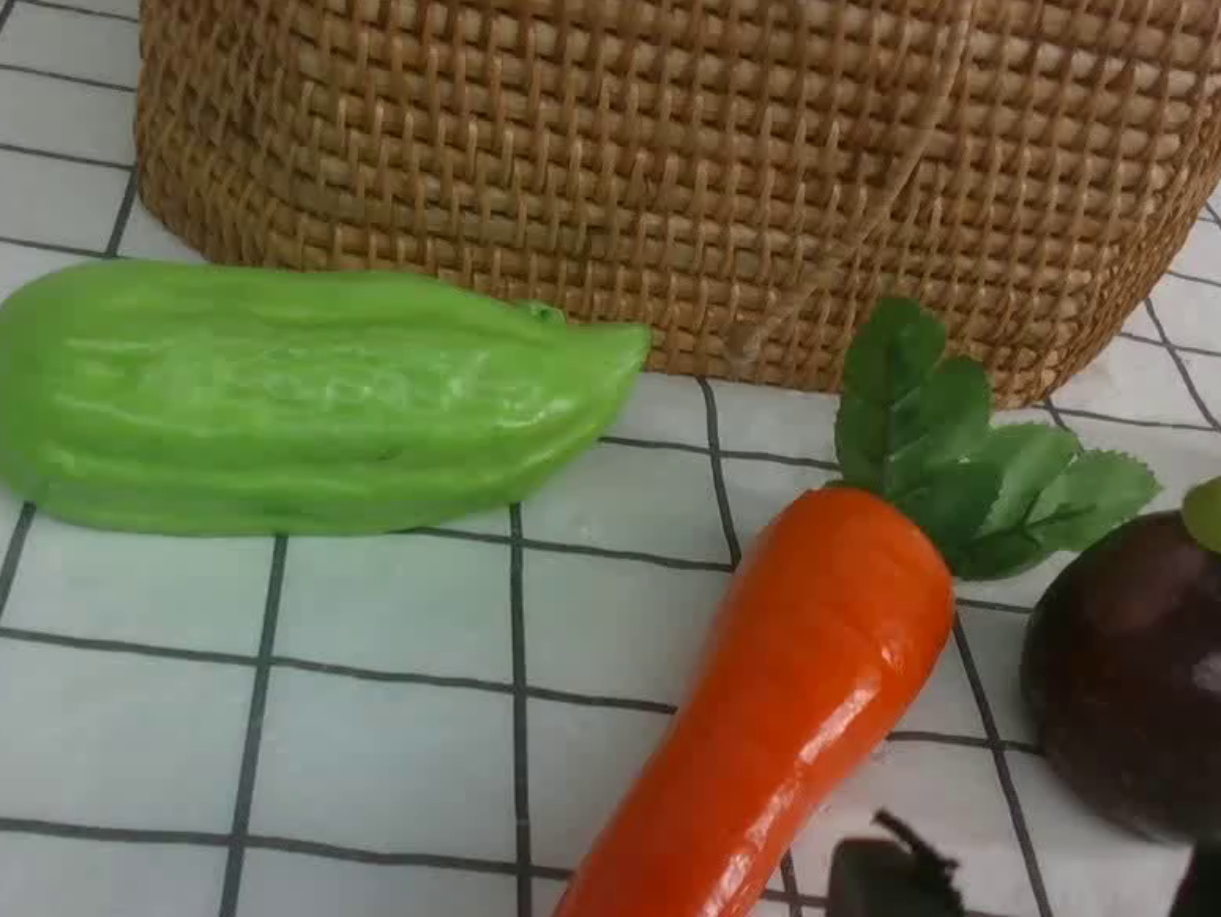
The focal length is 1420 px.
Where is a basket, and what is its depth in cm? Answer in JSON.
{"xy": [712, 166], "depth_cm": 30.8}
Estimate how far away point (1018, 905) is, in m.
0.26
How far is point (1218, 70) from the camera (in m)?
0.30
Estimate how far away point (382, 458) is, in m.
0.26
